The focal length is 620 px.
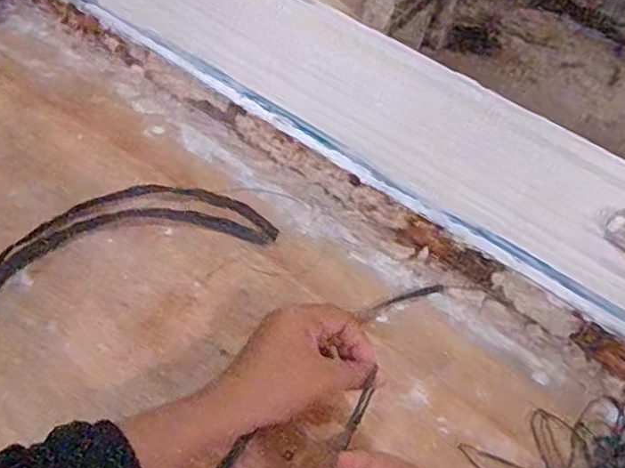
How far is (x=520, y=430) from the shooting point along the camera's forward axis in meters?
0.485

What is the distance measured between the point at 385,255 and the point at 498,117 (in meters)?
0.234

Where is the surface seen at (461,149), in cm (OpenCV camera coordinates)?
(16.3, -9.4, 71.5)

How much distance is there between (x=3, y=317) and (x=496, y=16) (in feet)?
7.258

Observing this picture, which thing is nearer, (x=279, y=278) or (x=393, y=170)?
(x=279, y=278)

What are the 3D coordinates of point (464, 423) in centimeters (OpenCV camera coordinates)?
(11.3, 14.4, 48.1)

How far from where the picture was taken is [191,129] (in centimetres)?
62.2

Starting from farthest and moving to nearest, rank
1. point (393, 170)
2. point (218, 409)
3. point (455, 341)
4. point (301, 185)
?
point (393, 170)
point (301, 185)
point (455, 341)
point (218, 409)

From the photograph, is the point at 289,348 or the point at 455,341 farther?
the point at 455,341

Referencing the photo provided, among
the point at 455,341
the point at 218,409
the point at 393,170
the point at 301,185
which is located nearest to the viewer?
the point at 218,409

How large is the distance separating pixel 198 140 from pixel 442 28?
6.139 ft

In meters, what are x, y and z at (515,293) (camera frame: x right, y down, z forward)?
(0.165, 0.049, 0.533)

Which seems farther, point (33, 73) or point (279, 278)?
point (33, 73)

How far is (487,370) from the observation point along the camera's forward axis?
1.691ft

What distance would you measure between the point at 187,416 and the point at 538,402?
277mm

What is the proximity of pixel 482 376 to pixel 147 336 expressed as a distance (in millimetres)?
268

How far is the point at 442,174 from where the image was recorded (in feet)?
2.377

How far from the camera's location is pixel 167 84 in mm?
642

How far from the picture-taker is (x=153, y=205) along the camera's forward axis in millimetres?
548

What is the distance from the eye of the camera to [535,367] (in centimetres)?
52.3

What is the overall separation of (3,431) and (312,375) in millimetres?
215

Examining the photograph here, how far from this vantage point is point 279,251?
1.790ft

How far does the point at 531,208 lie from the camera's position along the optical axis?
679 mm
